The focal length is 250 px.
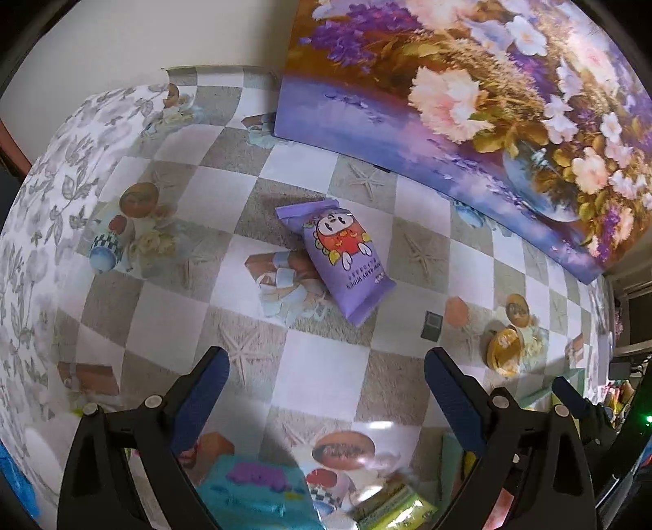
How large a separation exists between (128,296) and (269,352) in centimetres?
13.5

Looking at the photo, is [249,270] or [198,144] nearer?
[249,270]

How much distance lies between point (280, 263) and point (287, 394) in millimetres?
103

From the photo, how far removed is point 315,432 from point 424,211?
22.8 cm

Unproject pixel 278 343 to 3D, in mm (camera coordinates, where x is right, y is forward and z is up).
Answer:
(-35, 182, -48)

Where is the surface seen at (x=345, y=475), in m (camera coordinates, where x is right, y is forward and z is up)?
(0.017, 0.162, -0.163)

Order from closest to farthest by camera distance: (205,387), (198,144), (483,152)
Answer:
(205,387) → (483,152) → (198,144)

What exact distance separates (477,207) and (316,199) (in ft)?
0.62

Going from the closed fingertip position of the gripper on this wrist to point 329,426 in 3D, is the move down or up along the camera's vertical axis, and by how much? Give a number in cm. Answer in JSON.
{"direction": "down", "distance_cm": 7.9}

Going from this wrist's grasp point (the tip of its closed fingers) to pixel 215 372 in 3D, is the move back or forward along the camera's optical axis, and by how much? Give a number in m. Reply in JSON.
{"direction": "back", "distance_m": 0.035}

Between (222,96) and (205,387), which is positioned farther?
(222,96)

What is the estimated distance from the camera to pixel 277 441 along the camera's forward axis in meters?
0.16

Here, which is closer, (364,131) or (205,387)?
(205,387)

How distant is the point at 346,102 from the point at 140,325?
0.26 meters

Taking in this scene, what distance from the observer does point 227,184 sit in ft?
0.68

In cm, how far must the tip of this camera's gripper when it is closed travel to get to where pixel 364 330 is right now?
7.2

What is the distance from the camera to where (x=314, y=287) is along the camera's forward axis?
197 mm

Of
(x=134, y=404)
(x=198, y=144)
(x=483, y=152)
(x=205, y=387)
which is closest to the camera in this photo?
(x=205, y=387)

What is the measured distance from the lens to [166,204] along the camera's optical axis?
193 millimetres

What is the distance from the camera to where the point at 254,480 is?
4.53 inches

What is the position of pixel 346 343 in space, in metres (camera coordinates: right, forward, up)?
(0.017, 0.190, -0.050)

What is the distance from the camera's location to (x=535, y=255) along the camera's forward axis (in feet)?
0.84

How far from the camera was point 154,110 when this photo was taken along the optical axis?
218 mm

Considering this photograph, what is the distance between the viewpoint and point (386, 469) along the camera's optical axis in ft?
0.55

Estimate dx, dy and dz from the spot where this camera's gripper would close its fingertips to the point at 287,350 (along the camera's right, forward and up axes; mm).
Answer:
(-28, 51, -19)

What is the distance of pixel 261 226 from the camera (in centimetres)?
20.2

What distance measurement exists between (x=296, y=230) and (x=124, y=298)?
164 millimetres
